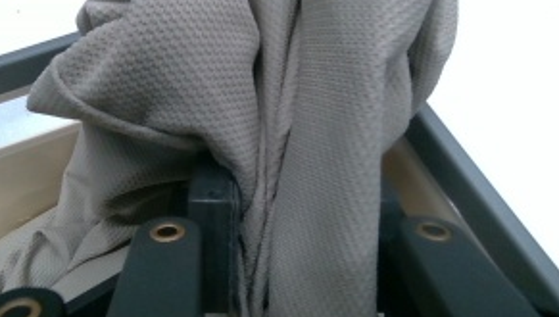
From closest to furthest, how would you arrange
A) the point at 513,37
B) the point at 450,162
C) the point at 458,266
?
the point at 458,266 → the point at 450,162 → the point at 513,37

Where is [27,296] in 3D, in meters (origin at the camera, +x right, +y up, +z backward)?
(-0.038, -0.021, -0.059)

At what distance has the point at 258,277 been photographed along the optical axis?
0.08m

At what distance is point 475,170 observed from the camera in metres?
0.11

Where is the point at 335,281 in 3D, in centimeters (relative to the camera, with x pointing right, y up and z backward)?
(0.9, -2.2, -7.6)

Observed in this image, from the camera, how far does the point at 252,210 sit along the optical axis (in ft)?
0.28

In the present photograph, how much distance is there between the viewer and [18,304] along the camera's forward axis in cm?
5.8

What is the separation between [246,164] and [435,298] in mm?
40

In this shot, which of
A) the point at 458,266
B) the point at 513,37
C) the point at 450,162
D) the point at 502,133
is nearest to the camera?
the point at 458,266

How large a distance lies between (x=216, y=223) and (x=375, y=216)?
29 millimetres

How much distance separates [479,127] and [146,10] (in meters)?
0.19

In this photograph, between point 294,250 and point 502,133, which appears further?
point 502,133

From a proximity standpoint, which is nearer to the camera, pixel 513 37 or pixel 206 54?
pixel 206 54

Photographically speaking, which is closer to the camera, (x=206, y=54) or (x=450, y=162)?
(x=206, y=54)

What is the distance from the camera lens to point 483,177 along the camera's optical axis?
10.7 centimetres

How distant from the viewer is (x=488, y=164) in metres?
0.21

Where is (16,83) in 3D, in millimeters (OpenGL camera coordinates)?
(-80, 23, -117)

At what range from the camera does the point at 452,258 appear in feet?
0.23

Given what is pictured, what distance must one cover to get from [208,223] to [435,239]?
0.129ft

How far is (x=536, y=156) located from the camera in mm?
212

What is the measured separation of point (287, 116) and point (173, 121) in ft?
0.07

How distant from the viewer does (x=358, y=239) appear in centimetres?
7.4

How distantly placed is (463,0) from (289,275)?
239mm
